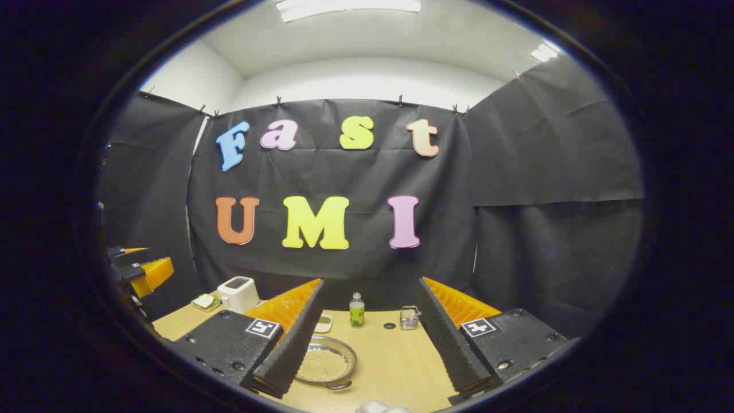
<question>is point <403, 316> nearer to camera compared to point <457, 274></question>
<answer>Yes.</answer>
<question>i need the depth for point <461, 89></question>
<answer>110.3 centimetres.</answer>
<question>Please identify which of point <336, 346> and point <310, 103> is nearest the camera.</question>
<answer>Point <336, 346>.</answer>
